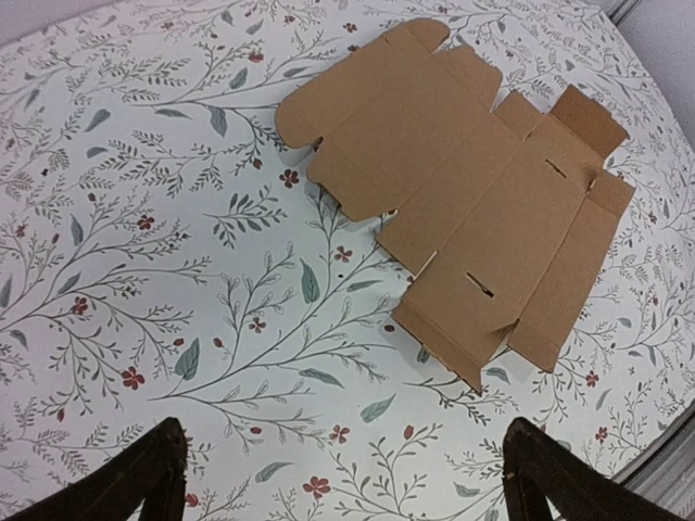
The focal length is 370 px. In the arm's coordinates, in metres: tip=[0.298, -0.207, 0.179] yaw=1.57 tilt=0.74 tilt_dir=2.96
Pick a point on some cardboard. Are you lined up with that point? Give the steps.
Cardboard: pixel (507, 201)
Going straight down, the gripper lands at: (306, 393)
Error right in the image ≈ 0.186 m
Error up in the image ≈ 0.169 m
Image right, in the arm's axes = (cos(yaw), sin(yaw)) = (cos(1.57), sin(1.57)) = (0.001, 1.000)
Image up, in the arm's axes = (-sin(yaw), cos(yaw)) = (-1.000, 0.001)
Move = error right × image right + error up × image up = 0.186 × (0.001, 1.000) + 0.169 × (-1.000, 0.001) = (-0.169, 0.186) m
Target = tip + move = (0.298, -0.207) + (-0.169, 0.186) = (0.129, -0.021) m
Length of the move = √((-0.169)² + 0.186²) = 0.251 m
Lined up (within 0.02 m)? 0.251 ≥ 0.02, so no
